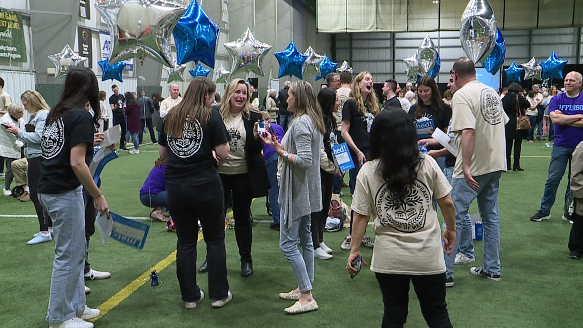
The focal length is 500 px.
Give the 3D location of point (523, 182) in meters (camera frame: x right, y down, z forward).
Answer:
(4.22, 0.34, 9.16)

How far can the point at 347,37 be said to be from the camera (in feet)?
111

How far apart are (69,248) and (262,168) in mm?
1681

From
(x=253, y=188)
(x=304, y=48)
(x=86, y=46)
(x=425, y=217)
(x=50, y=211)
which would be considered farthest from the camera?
(x=304, y=48)

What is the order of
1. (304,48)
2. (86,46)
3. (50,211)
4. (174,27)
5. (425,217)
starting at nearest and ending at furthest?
(425,217) → (50,211) → (174,27) → (86,46) → (304,48)

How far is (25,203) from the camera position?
773cm

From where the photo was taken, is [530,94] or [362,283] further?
[530,94]

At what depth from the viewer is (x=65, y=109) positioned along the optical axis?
3.21m

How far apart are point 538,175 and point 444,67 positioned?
2372 centimetres

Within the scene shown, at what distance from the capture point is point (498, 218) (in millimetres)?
4305

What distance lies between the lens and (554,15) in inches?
1008

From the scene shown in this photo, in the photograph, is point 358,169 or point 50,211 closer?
point 50,211

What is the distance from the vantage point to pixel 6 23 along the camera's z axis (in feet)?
45.1

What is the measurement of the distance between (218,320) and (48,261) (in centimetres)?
234

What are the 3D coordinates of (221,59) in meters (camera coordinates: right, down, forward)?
(-2.96, -4.44, 21.33)

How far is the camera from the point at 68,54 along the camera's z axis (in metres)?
12.4

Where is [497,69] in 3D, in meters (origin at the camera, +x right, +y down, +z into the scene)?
(5.89, -2.70, 14.41)

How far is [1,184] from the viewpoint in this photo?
9273 mm

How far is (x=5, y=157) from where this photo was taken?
25.2ft

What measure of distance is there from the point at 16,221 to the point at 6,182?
1.72m

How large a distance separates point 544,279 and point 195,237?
10.0 feet

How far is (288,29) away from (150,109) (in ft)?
35.8

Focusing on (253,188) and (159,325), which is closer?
(159,325)
